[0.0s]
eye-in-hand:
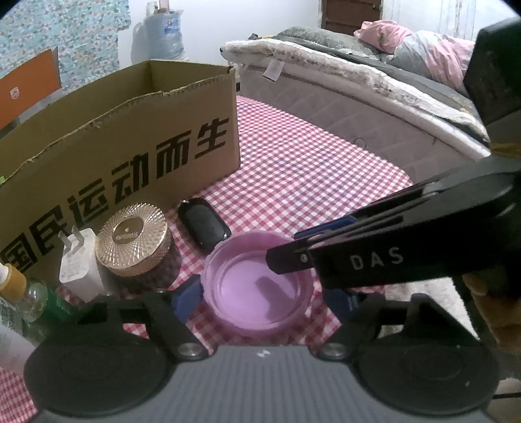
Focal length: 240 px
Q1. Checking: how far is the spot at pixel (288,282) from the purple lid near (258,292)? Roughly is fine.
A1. 19 millimeters.

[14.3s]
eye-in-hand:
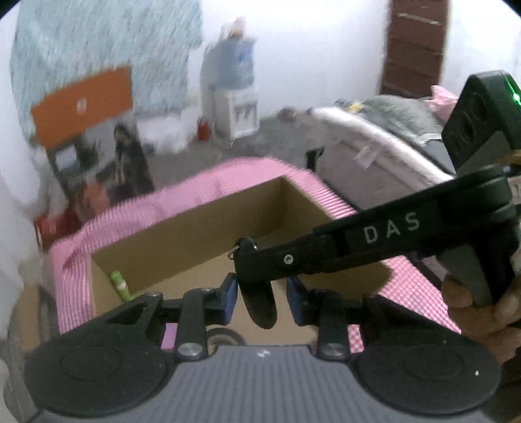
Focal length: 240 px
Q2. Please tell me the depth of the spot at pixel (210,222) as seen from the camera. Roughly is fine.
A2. 346 millimeters.

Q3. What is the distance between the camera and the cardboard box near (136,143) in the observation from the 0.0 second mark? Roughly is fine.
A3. 153 millimeters.

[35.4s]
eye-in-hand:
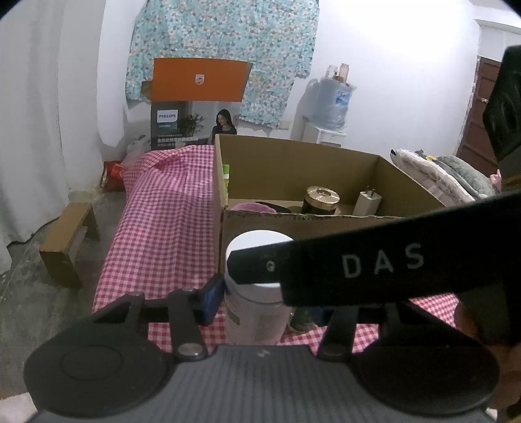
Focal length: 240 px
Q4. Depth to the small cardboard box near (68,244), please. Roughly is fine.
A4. 614 millimeters.

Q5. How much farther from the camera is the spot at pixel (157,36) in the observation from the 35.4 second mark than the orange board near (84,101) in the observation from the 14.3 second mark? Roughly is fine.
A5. 549 millimeters.

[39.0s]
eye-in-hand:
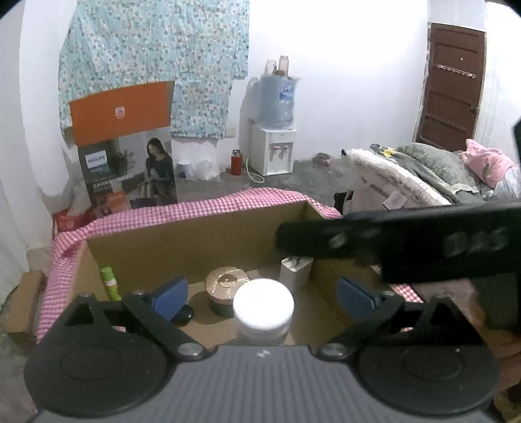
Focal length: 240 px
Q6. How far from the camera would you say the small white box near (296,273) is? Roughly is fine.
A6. 322 millimeters.

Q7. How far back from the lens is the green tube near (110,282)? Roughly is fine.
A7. 267 millimeters.

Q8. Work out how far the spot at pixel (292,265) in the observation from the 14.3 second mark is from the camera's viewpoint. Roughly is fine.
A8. 103 millimeters.

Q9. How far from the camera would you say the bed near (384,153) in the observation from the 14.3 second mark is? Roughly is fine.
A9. 586 millimeters.

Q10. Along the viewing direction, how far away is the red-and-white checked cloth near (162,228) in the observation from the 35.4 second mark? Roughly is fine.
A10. 323 millimeters.

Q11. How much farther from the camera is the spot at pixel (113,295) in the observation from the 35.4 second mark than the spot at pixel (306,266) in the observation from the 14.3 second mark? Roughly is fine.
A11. 115 millimeters.

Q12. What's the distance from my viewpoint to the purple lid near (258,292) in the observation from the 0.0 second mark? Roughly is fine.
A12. 144 millimeters.

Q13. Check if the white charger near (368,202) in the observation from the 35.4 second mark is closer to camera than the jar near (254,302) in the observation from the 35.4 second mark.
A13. No.

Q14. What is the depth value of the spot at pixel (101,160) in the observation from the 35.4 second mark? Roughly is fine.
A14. 1144 millimeters.

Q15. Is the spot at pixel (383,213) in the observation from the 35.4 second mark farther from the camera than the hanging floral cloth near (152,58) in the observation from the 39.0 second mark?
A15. No.

